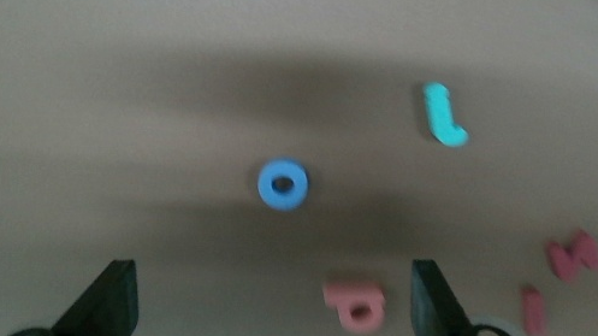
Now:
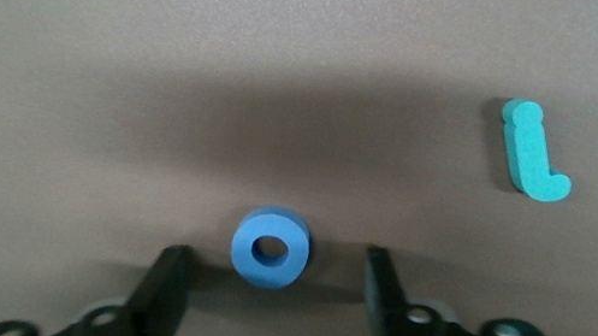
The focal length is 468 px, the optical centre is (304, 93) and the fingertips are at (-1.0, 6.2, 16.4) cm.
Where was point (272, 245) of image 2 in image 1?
[283, 182]
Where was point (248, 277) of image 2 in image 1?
[271, 204]
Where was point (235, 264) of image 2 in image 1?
[262, 197]
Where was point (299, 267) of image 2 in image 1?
[303, 195]
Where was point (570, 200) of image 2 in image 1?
[468, 145]
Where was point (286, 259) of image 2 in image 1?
[294, 190]
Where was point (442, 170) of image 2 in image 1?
[387, 128]
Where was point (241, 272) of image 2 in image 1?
[266, 202]
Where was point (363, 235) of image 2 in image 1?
[340, 174]
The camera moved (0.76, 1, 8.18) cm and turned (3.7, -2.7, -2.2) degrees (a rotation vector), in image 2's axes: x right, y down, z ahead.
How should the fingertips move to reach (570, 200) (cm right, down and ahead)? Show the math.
Match in image 1: (468, 145)
Lens distortion: small
With the camera's turn undone = (468, 145) rotated by (-3.7, 2.7, 2.2) degrees = (492, 184)
Shift in x = 492 - 570 = -78 px
Pixels from centre = 492 - 304 = 188 px
Depth = (focal length × move right - pixels from centre × move ahead) / shift = (468 × 0.76 - 188 × 8.18) / (-78) = (355.68 - 1537.84) / (-78) = -1182.16 / (-78) = 15.2 cm
Right of the camera = (x - centre x) × depth / focal length = (570 - 304) × 15.2 / 468 = 8.6 cm
Down from the camera = (y - centre y) × depth / focal length = (200 - 93) × 15.2 / 468 = 3.5 cm
From the fingertips = (right, down, depth) - fingertips = (8.6, 3.5, 15.2) - (-1.0, 6.2, 16.4) = (9.6, -2.7, -1.2) cm
If I closed now, would that point be between the fingertips? no
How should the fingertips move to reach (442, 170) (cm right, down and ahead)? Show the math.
Match in image 1: (387, 128)
Lens distortion: small
With the camera's turn undone = (387, 128) rotated by (-3.7, 2.7, 2.2) degrees = (409, 163)
Shift in x = 409 - 442 = -33 px
Pixels from centre = 409 - 304 = 105 px
Depth = (focal length × move right - pixels from centre × move ahead) / shift = (468 × 0.76 - 105 × 8.18) / (-33) = (355.68 - 858.9) / (-33) = -503.22 / (-33) = 15.2 cm
Right of the camera = (x - centre x) × depth / focal length = (442 - 304) × 15.2 / 468 = 4.5 cm
Down from the camera = (y - centre y) × depth / focal length = (170 - 93) × 15.2 / 468 = 2.5 cm
From the fingertips = (right, down, depth) - fingertips = (4.5, 2.5, 15.2) - (-1.0, 6.2, 16.4) = (5.5, -3.7, -1.2) cm
If I closed now, would that point be between the fingertips? no
